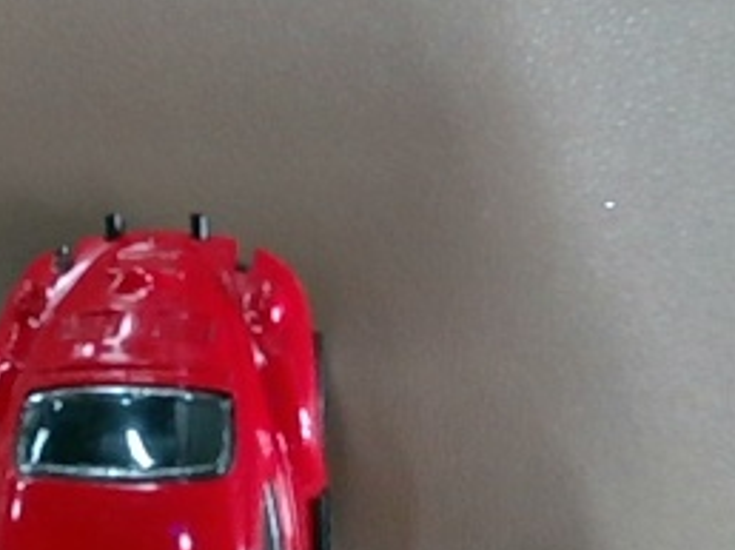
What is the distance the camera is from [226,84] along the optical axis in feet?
0.527

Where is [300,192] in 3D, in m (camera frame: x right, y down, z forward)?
(-0.010, -0.012, 0.164)

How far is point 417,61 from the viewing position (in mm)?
161

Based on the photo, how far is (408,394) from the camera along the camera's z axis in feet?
0.559

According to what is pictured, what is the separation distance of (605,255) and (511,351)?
0.020 meters

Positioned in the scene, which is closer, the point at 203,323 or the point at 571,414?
the point at 203,323

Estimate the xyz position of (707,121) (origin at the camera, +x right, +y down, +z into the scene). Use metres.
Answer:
(0.047, -0.022, 0.162)

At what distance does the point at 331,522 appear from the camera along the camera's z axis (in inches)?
6.75

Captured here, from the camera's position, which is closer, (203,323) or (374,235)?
(203,323)

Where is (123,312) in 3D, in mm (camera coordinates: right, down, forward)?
(-28, 4, 124)

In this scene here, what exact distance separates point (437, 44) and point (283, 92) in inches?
0.92

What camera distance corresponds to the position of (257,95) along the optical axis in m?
0.161

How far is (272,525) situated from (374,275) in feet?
0.169

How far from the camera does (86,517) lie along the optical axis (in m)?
0.119

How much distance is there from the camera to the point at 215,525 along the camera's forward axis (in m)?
0.120

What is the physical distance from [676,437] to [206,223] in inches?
3.00

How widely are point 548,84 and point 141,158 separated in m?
0.060

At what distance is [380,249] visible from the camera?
0.166 meters

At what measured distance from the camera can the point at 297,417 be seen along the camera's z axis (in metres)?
0.134
